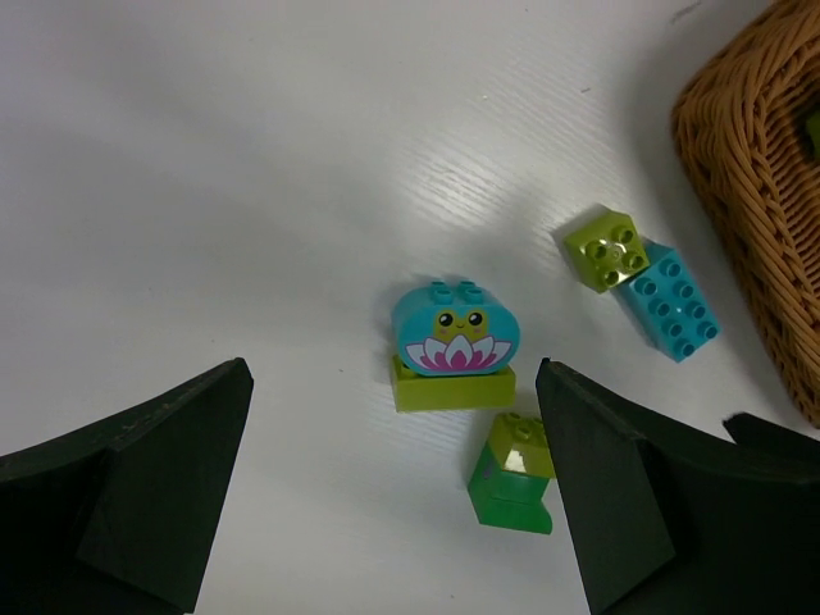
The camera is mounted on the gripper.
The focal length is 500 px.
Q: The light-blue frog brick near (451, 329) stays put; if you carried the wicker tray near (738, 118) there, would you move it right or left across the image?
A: left
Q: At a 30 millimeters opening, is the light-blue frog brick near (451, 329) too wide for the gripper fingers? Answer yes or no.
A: yes
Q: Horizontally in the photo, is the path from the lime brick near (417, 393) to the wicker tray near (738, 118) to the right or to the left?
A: right
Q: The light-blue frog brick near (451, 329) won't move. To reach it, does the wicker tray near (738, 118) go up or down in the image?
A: down
